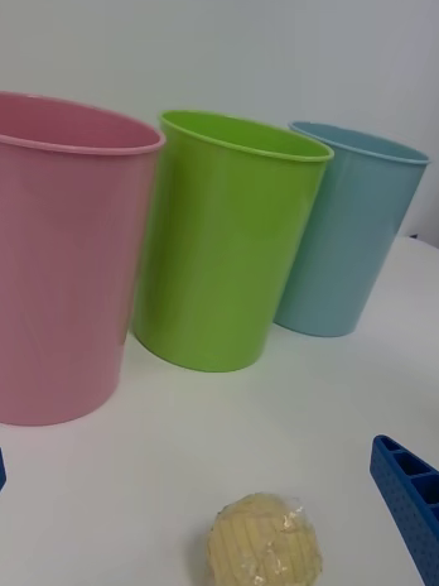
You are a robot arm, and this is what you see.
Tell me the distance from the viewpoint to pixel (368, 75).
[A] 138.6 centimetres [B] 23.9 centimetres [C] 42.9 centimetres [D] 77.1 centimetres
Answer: [D] 77.1 centimetres
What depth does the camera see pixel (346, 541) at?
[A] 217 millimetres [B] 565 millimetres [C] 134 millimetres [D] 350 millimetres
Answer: [D] 350 millimetres
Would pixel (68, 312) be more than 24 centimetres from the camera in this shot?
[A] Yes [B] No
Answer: [A] Yes
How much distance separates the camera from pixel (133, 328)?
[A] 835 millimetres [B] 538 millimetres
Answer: [B] 538 millimetres
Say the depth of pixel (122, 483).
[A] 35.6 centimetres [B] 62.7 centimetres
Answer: [A] 35.6 centimetres
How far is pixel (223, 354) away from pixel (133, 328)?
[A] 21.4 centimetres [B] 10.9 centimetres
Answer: [B] 10.9 centimetres
